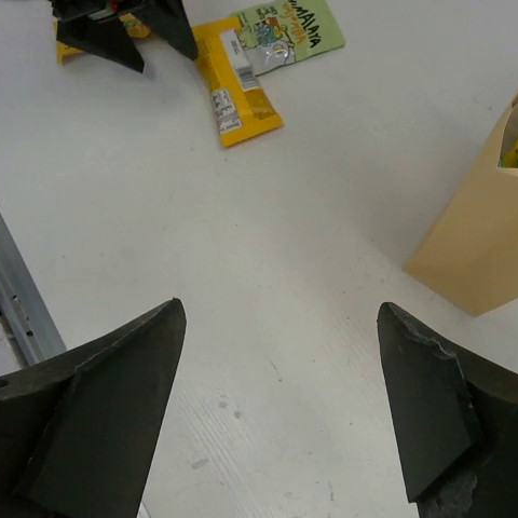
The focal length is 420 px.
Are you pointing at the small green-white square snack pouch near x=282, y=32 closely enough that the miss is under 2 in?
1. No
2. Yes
1

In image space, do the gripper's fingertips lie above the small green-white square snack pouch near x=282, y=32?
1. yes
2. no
2

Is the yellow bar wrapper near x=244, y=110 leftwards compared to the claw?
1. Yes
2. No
1

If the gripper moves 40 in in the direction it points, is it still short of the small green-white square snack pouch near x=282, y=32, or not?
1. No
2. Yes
1

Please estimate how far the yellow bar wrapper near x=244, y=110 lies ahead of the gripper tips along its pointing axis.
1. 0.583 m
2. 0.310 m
2

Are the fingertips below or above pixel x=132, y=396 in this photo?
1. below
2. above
2

